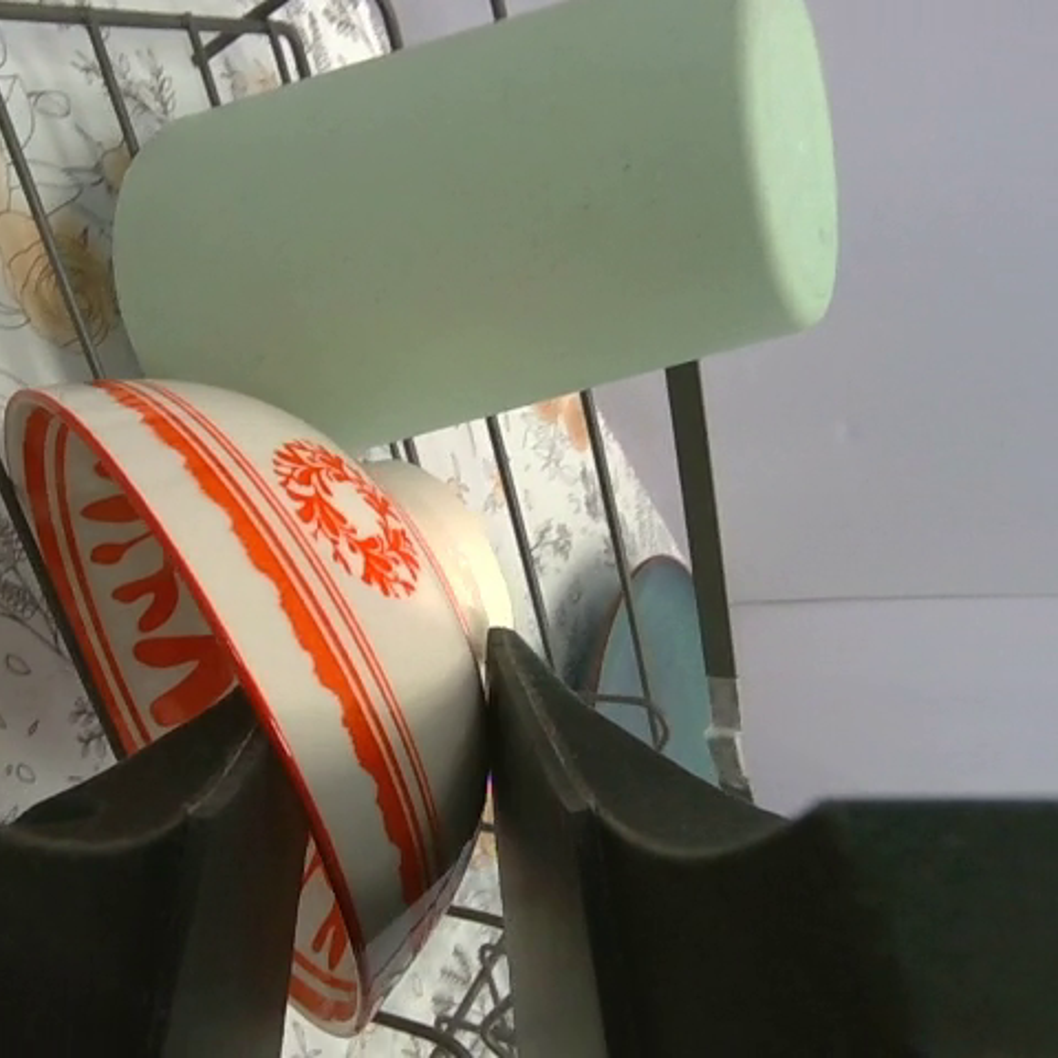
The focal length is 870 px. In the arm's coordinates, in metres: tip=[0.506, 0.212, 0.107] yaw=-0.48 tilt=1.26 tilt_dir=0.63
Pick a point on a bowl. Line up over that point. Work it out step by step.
Bowl: at (221, 549)
Spot straight below the gripper: (196, 651)
Gap right in the picture ≈ -0.054 m (measured parallel to the ground, though from here the point appears right of the landing spot)
Gap up in the picture ≈ 0.010 m
Picture right, in the arm's axes = (cos(yaw), sin(yaw)) = (cos(-0.48), sin(-0.48)) = (0.887, -0.462)
Picture up, in the arm's axes = (-sin(yaw), cos(yaw)) = (0.462, 0.887)
Move = gap right × picture right + gap up × picture up = -0.054 × (0.887, -0.462) + 0.010 × (0.462, 0.887) = (-0.043, 0.034) m
Goal = tip + move = (0.506, 0.212) + (-0.043, 0.034) = (0.463, 0.246) m
Length of the move = √((-0.043)² + 0.034²) = 0.055 m
Lined up to begin with (within 0.02 m)? 0.055 ≥ 0.02, so no
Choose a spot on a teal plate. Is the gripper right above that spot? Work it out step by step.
Teal plate: at (662, 585)
Spot straight below the gripper: (196, 651)
Gap right in the picture ≈ 0.333 m
Gap up in the picture ≈ 0.042 m
Picture right, in the arm's axes = (cos(yaw), sin(yaw)) = (cos(-0.48), sin(-0.48)) = (0.887, -0.462)
Picture up, in the arm's axes = (-sin(yaw), cos(yaw)) = (0.462, 0.887)
Move = gap right × picture right + gap up × picture up = 0.333 × (0.887, -0.462) + 0.042 × (0.462, 0.887) = (0.315, -0.117) m
Goal = tip + move = (0.506, 0.212) + (0.315, -0.117) = (0.821, 0.095) m
Length of the move = √(0.315² + (-0.117)²) = 0.336 m
Lined up (within 0.02 m)? 0.336 ≥ 0.02, so no
